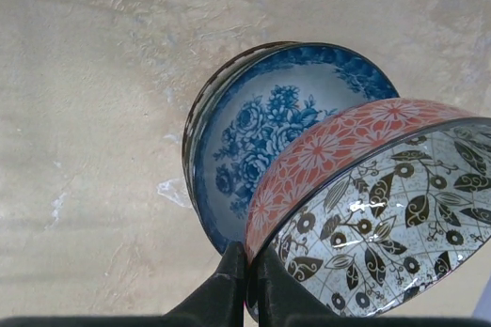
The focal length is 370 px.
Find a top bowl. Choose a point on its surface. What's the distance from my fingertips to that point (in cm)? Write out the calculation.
Where the fingertips would meet: pixel (251, 249), depth ≈ 15.0 cm
Top bowl: pixel (297, 86), depth ≈ 16.3 cm
Forward = object depth − fingertip depth = 16.3 − 15.0 = 1.3 cm
Right of the fingertips ≈ 2.0 cm
Down from the fingertips ≈ -7.0 cm
Total distance = √(forward² + right² + down²) = √(1.3² + 2.0² + (-7.0)²) = 7.4 cm
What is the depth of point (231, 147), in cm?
16.6
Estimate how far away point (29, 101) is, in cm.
21.4
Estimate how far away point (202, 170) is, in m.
0.173
